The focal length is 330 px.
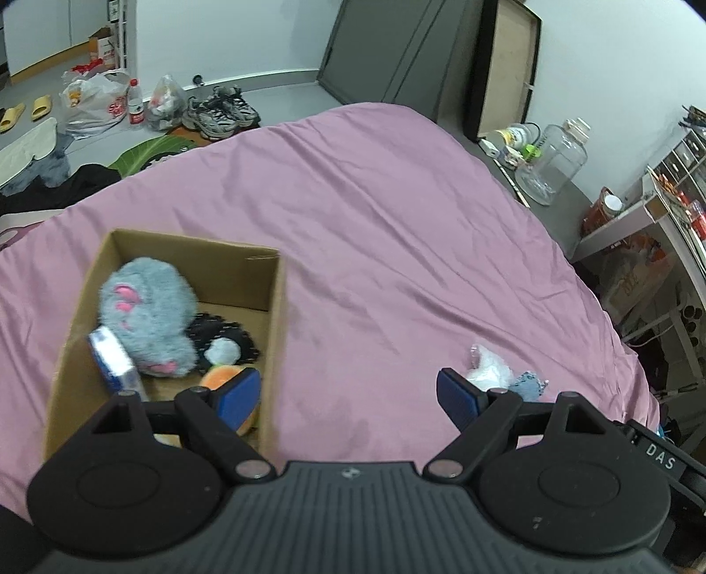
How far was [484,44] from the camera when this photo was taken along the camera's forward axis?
525 mm

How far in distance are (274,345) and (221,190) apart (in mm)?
247

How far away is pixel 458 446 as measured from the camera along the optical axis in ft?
0.222

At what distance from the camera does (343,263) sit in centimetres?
35.5

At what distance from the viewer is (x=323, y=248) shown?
1.176ft

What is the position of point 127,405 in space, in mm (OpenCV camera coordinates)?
(-66, 33, 77)

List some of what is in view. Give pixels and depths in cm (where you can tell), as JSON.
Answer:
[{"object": "cardboard box", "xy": [274, 309], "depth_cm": 21.7}, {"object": "pink bedsheet", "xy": [397, 247], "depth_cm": 39.4}, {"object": "orange burger toy", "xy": [221, 378]}, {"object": "blue-white packet", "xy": [110, 360], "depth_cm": 18.2}, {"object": "grey plush", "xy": [148, 314], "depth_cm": 21.9}, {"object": "glass jar", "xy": [552, 164]}]

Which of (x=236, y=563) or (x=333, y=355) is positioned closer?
(x=236, y=563)

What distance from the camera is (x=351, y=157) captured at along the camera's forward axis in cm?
45.3

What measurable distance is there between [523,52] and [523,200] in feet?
1.742

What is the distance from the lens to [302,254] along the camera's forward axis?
13.63 inches

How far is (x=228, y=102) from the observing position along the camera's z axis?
98.9cm

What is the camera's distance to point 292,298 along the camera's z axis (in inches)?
12.74

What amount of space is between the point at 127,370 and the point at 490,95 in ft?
2.757

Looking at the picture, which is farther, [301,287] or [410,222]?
[410,222]

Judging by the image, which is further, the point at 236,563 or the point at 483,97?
the point at 483,97

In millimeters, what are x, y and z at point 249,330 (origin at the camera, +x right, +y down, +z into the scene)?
(-92, 32, 293)

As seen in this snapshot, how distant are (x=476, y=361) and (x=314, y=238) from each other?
226mm
